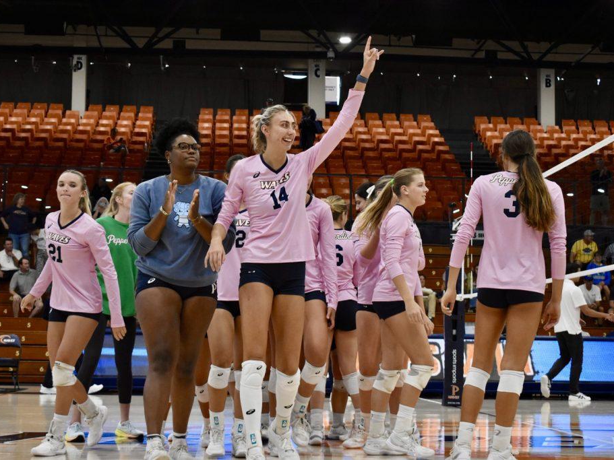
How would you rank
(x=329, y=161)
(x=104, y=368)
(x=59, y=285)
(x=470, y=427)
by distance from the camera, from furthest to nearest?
(x=329, y=161), (x=104, y=368), (x=59, y=285), (x=470, y=427)

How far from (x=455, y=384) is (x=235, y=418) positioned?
536 centimetres

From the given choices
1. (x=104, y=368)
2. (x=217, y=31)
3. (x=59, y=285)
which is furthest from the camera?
(x=217, y=31)

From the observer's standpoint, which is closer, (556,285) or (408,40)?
(556,285)

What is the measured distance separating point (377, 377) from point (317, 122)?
1811mm

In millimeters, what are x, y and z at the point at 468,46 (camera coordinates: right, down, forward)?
(5503, -6287, 25866)

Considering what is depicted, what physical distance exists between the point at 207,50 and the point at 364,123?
5329 mm

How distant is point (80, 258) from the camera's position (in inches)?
199

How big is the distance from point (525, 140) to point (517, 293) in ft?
2.97

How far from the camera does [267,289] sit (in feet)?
12.8

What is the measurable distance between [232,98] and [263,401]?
852 inches

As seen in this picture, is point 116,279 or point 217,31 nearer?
point 116,279

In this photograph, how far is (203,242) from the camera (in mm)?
4237

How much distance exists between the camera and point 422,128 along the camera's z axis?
891 inches

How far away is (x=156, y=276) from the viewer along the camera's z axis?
4.11 metres

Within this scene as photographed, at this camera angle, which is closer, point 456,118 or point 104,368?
point 104,368

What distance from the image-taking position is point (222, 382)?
16.3 ft

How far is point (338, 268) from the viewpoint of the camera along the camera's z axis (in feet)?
20.0

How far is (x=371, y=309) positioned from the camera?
5662 millimetres

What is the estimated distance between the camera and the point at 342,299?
6.04 meters

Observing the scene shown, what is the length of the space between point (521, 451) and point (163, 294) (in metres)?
2.73

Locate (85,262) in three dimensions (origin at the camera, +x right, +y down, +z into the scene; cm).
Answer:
(-149, 22, 507)

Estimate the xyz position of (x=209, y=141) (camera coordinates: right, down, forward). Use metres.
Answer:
(-2.61, -2.40, 20.27)
